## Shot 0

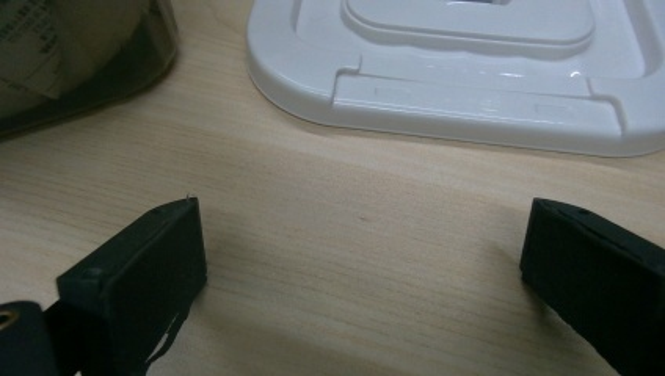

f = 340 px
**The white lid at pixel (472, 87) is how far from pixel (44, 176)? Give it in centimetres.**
15 cm

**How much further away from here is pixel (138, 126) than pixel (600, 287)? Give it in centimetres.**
6 cm

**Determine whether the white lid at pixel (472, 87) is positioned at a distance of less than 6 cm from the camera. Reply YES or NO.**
NO

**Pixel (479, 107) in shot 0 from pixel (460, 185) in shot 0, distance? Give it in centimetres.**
3 cm

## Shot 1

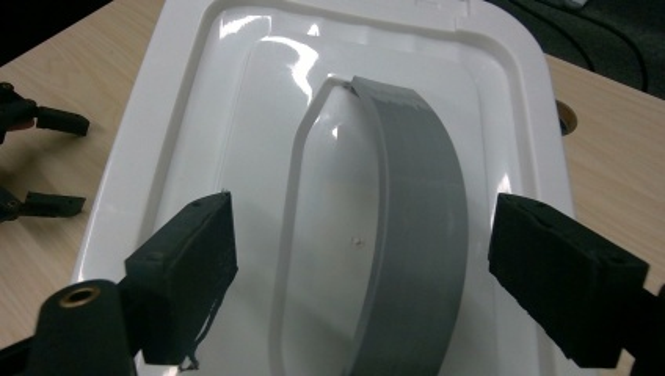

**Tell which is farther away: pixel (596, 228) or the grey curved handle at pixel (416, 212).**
pixel (596, 228)

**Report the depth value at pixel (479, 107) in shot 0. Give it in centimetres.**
11 cm

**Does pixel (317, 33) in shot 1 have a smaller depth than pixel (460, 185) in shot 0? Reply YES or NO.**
NO

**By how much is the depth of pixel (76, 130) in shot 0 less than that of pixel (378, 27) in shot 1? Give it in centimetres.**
4 cm

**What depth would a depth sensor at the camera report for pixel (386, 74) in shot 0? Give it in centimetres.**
12 cm

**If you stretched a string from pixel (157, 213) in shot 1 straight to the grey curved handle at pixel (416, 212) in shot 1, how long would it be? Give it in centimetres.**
9 cm

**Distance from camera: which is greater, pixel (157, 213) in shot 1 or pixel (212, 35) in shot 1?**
pixel (212, 35) in shot 1

